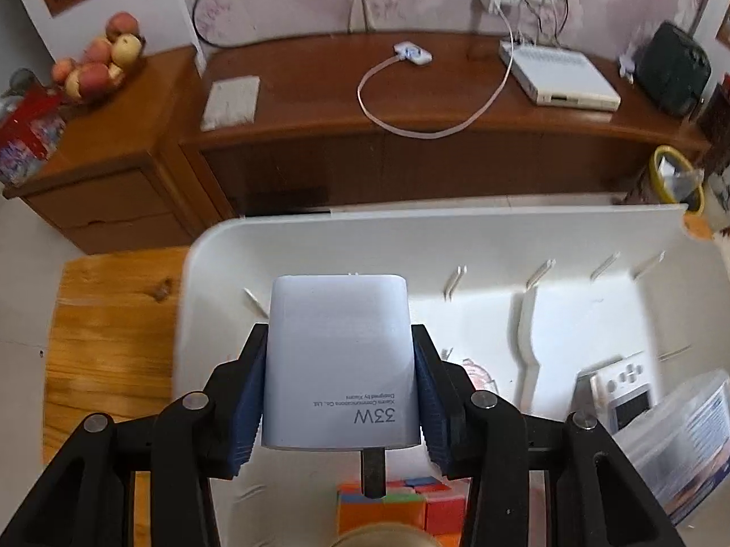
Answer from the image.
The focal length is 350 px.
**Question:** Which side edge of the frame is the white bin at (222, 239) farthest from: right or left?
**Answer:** right

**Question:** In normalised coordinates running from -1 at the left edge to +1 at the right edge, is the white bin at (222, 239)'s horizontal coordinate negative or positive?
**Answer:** negative

